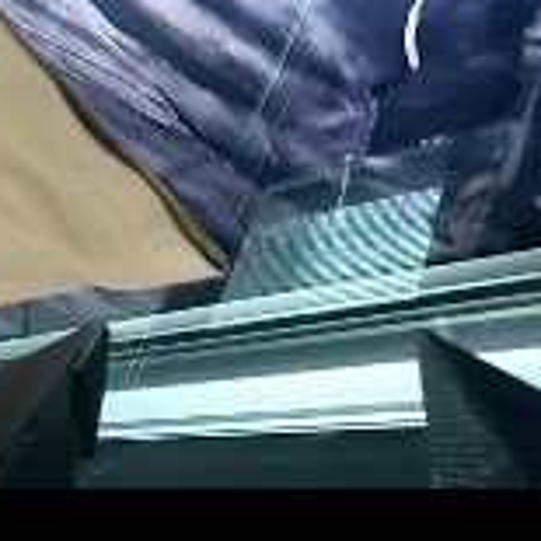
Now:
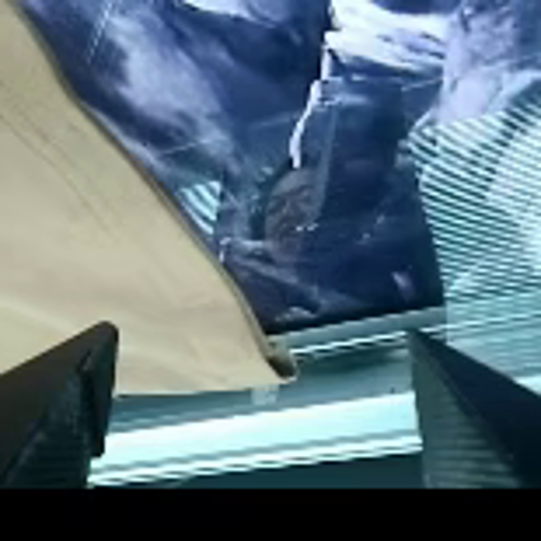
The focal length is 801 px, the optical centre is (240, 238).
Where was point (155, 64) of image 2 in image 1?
out of view
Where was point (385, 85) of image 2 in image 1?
out of view
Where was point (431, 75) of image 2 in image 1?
out of view
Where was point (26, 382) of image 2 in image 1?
on the gripper
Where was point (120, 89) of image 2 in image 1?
out of view
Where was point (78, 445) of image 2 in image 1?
on the gripper
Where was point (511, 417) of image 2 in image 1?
on the gripper
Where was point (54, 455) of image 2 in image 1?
on the gripper
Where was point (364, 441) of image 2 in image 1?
hidden
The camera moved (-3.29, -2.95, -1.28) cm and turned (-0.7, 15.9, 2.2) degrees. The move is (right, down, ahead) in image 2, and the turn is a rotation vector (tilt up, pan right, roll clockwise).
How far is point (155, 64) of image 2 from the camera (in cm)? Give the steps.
Match in image 1: out of view, so can't triangulate
Estimated depth ≈ 21.4 cm
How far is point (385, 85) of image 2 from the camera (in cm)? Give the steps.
Match in image 1: out of view, so can't triangulate
Estimated depth ≈ 21.2 cm
